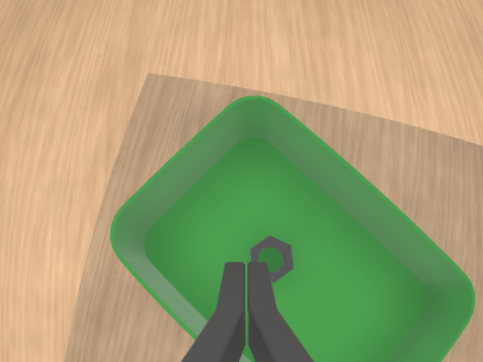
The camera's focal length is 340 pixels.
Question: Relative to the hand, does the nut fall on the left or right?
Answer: right

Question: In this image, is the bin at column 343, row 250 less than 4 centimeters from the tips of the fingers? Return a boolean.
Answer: False

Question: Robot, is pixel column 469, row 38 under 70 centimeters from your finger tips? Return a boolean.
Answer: True

